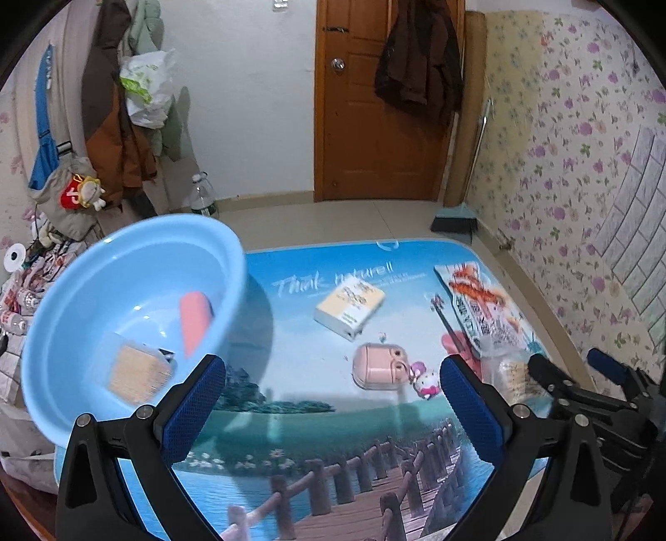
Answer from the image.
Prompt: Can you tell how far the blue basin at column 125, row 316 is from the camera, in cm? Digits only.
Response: 23.3

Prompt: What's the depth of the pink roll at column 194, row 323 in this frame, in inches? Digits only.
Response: 8.5

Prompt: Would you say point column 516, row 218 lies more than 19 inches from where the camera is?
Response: yes

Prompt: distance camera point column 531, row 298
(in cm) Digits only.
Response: 100.2

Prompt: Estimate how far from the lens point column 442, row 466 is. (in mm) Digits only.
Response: 150

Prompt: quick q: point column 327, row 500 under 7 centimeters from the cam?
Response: no

